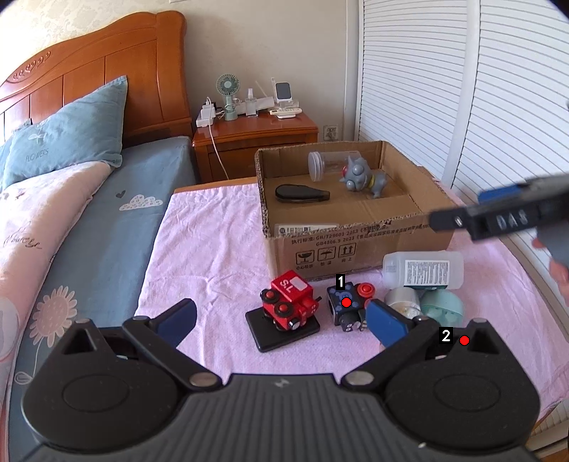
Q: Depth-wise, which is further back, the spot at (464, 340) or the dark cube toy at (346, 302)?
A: My answer is the dark cube toy at (346, 302).
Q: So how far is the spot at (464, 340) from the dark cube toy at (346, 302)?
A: That's roughly 192 millimetres.
